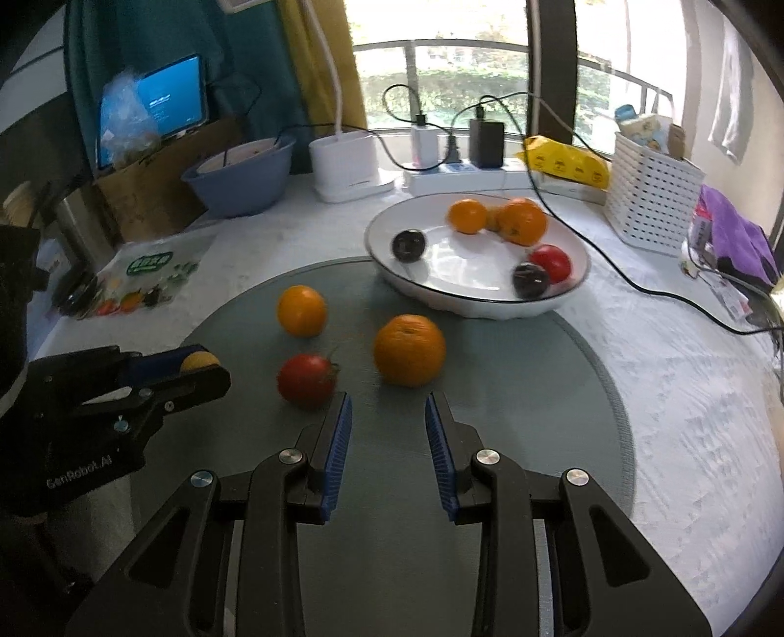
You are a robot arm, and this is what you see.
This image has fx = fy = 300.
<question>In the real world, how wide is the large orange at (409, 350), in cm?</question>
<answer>3.7 cm</answer>
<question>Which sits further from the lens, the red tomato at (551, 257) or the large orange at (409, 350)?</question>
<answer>The red tomato</answer>
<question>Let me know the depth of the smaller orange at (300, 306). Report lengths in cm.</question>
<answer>18.2 cm</answer>
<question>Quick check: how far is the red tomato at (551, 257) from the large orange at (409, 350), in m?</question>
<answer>0.130 m</answer>
